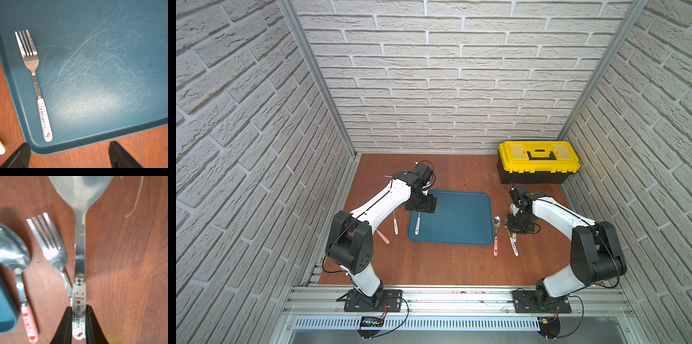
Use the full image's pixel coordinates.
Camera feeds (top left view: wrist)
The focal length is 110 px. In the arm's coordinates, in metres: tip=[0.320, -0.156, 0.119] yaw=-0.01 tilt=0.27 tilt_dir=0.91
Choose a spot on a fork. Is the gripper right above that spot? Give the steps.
Fork: at (36, 87)
Spot straight below the gripper: (62, 98)
Gap right in the picture ≈ -0.042 m
Gap up in the picture ≈ 0.024 m
Picture right, in the arm's axes = (cos(yaw), sin(yaw)) = (cos(-0.01), sin(-0.01)) = (1.000, -0.010)
Picture up, in the arm's axes = (-sin(yaw), cos(yaw)) = (0.010, 1.000)
Move = gap right × picture right + gap up × picture up = -0.042 × (1.000, -0.010) + 0.024 × (0.010, 1.000) = (-0.042, 0.024) m
Goal = tip + move = (0.320, -0.156) + (-0.042, 0.024) = (0.278, -0.132) m
Distance to move = √((-0.042)² + 0.024²) = 0.048 m
Lined up (within 0.02 m)? 0.048 ≥ 0.02, so no
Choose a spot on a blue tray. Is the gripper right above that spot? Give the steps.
Blue tray: at (117, 70)
Spot straight below the gripper: (62, 98)
Gap right in the picture ≈ 0.104 m
Gap up in the picture ≈ 0.046 m
Picture right, in the arm's axes = (cos(yaw), sin(yaw)) = (cos(-0.01), sin(-0.01)) = (1.000, -0.010)
Picture up, in the arm's axes = (-sin(yaw), cos(yaw)) = (0.010, 1.000)
Move = gap right × picture right + gap up × picture up = 0.104 × (1.000, -0.010) + 0.046 × (0.010, 1.000) = (0.104, 0.045) m
Goal = tip + move = (0.320, -0.156) + (0.104, 0.045) = (0.424, -0.111) m
Distance to move = √(0.104² + 0.045²) = 0.113 m
Lined up (within 0.02 m)? 0.113 ≥ 0.02, so no
